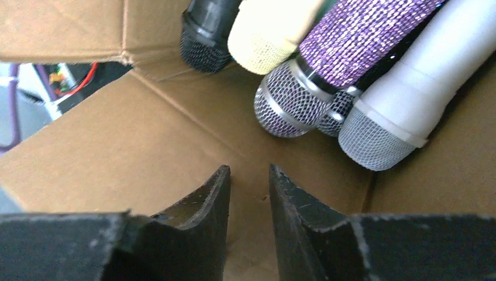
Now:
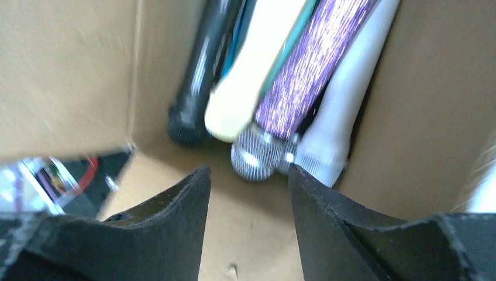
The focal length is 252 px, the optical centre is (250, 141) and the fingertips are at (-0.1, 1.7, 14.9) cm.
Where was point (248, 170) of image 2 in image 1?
[273, 121]
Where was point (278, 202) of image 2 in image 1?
[305, 169]
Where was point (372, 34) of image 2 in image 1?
out of view
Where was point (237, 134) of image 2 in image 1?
[271, 66]
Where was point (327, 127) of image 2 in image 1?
[410, 86]
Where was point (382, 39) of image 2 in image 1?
out of view
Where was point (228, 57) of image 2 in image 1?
out of view
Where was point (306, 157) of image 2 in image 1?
[362, 122]
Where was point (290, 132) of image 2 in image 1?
[351, 79]
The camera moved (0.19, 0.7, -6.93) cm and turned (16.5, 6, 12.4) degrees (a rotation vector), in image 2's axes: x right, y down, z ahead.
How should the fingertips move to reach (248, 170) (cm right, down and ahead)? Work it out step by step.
Same point in image 1: (273, 121)
Lens distortion: small
With the camera's turn undone = (273, 121) rotated by (-16.5, -6, -12.4) degrees = (250, 192)
Disparity in y = 192 - 170 = 22 px
Pixels from centre = 192 - 141 = 51 px
Depth = (focal length * move down - pixels from centre * move ahead) / disparity = (252 * 0.7 - 51 * (-6.93)) / 22 = (176.4 - (-353.43)) / 22 = 529.83 / 22 = 24.1 cm
Right of the camera = (x - centre x) * depth / focal length = (248 - 250) * 24.1 / 252 = -0.2 cm
Down from the camera = (y - centre y) * depth / focal length = (170 - 141) * 24.1 / 252 = 2.8 cm
Offset = (right, down, depth) - fingertips = (-0.2, 2.8, 24.1) - (-0.1, 1.7, 14.9) = (-0.1, 1.1, 9.2) cm
Is that point where the fingertips would close? no
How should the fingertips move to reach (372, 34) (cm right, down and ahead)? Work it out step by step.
Same point in image 1: out of view, so can't triangulate
Depth ≈ 20.9 cm
Right of the camera = (x - centre x) * depth / focal length = (372 - 250) * 20.9 / 252 = 10.1 cm
Down from the camera = (y - centre y) * depth / focal length = (34 - 141) * 20.9 / 252 = -8.9 cm
Offset = (right, down, depth) - fingertips = (10.1, -8.9, 20.9) - (-0.1, 1.7, 14.9) = (10.2, -10.6, 6.0) cm
Is that point where the fingertips would close? no
